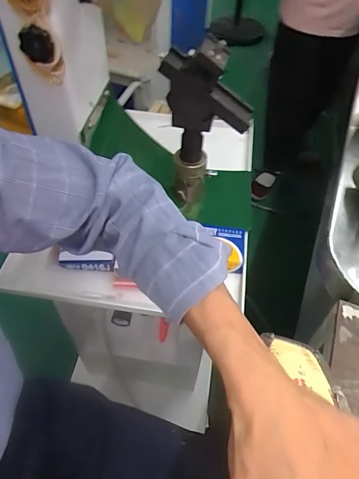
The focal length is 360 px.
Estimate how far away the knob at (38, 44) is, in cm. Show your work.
Opposite edges: (34, 24), (34, 63)
Actual size ≈ 4.3 cm
Size in the image = 63 − 24 = 39 px
Distance = focal length × actual size / size in the image = 360 × 4.3 / 39 = 39.7 cm
